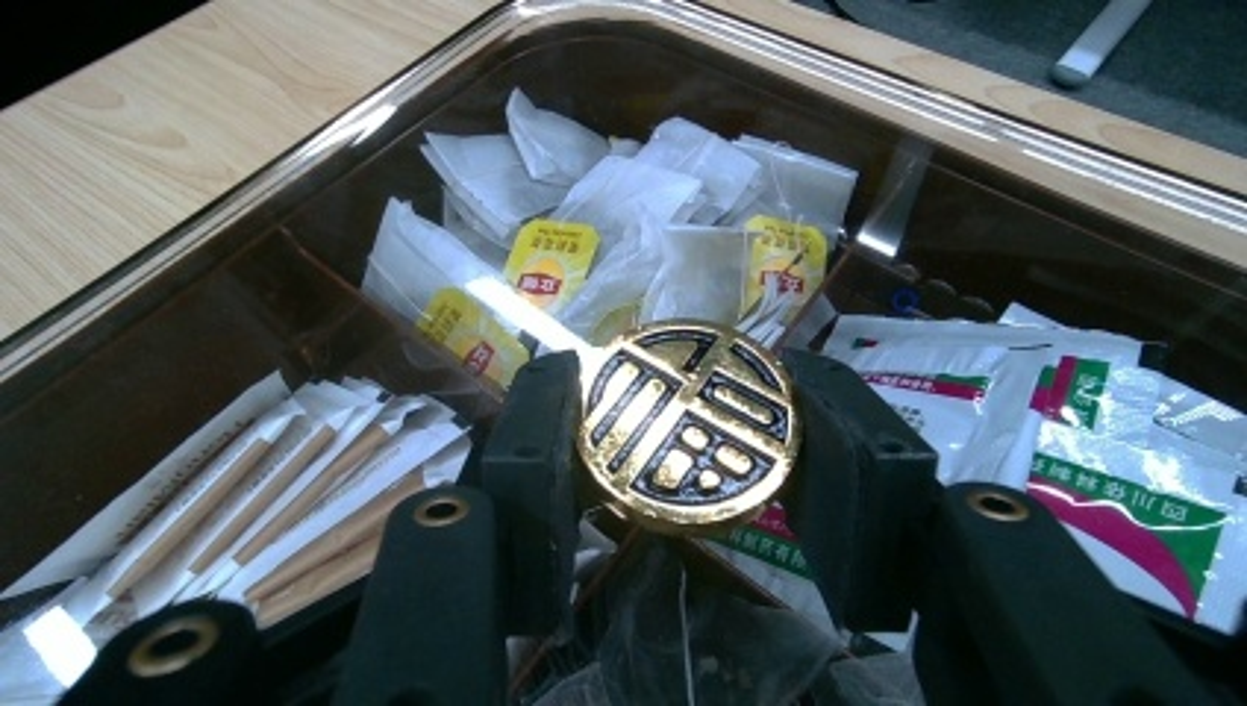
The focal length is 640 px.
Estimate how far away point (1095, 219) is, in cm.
16.0
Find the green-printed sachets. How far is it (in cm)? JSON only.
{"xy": [1104, 442], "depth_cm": 14.3}
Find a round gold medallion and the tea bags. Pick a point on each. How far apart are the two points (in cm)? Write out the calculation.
Round gold medallion: pixel (686, 425), depth ≈ 9.1 cm
Tea bags: pixel (648, 222), depth ≈ 17.0 cm
Offset in the image plane ≈ 4.5 cm
Depth offset = 17.0 - 9.1 = 7.9 cm
Distance = √(offset in the image plane² + depth offset²) = √(4.5² + 7.9²) = 9.1 cm
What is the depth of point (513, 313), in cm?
16.8
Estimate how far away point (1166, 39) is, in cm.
135.8
